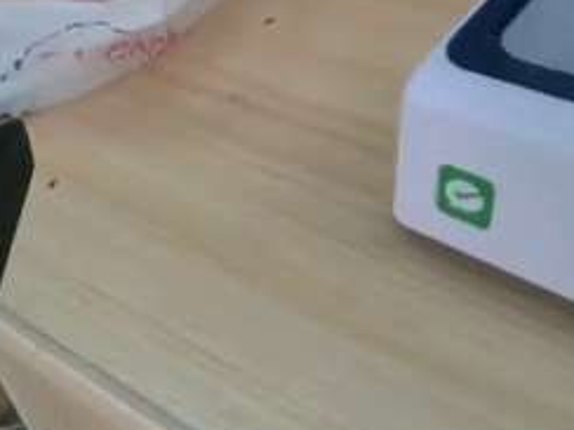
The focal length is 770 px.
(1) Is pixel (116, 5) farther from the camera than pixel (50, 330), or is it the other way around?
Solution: pixel (116, 5)
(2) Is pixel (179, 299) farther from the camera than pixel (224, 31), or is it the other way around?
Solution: pixel (224, 31)
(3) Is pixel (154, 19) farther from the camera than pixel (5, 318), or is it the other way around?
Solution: pixel (154, 19)
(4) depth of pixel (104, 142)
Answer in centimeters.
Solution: 32.1
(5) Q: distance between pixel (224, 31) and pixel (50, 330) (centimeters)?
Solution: 19.2
